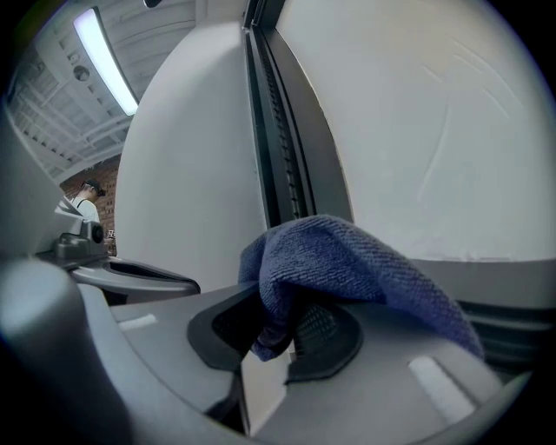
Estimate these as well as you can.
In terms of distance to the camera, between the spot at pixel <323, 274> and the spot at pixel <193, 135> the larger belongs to the spot at pixel <193, 135>.
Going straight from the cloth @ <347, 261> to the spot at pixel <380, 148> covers 0.13 m.
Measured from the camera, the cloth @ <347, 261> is 0.05 m away.
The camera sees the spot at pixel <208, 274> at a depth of 0.19 m.
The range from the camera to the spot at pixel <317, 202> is 0.16 m.
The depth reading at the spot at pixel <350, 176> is 0.15 m.
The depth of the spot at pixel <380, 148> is 0.11 m.
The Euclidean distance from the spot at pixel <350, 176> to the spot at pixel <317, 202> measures 0.06 m.
